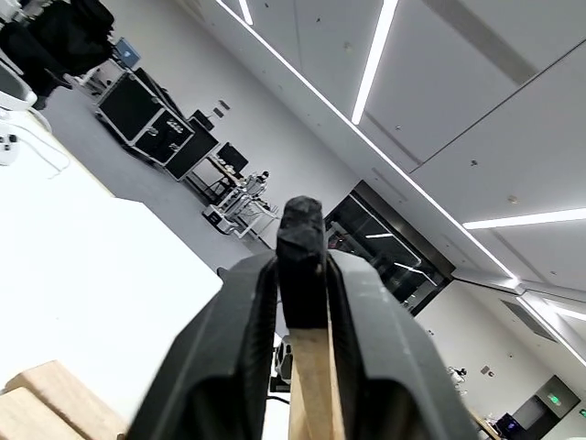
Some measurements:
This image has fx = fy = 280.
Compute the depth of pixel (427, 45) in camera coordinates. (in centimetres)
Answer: 209.9
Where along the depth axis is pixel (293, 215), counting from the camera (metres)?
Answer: 0.088
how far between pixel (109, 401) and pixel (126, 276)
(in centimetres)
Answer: 22.6
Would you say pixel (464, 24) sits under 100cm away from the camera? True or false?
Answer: false
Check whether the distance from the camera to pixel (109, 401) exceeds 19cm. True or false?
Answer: true
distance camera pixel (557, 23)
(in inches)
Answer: 55.0
